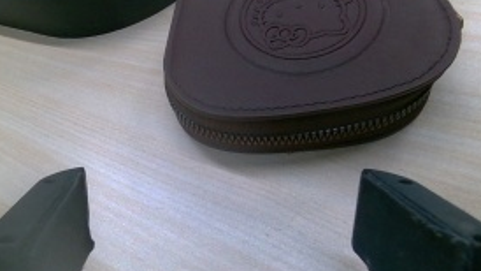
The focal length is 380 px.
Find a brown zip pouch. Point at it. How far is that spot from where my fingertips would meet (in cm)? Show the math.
Where the fingertips would meet: at (217, 189), depth ≈ 11.2 cm
Brown zip pouch: at (313, 48), depth ≈ 14.1 cm
Forward = object depth - fingertip depth = 14.1 - 11.2 = 2.9 cm
Right of the fingertips ≈ 3.8 cm
Down from the fingertips ≈ -5.0 cm
Total distance = √(forward² + right² + down²) = √(2.9² + 3.8² + (-5.0)²) = 6.9 cm
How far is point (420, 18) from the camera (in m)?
0.14
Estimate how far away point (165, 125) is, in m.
0.17
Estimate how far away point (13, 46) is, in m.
0.24
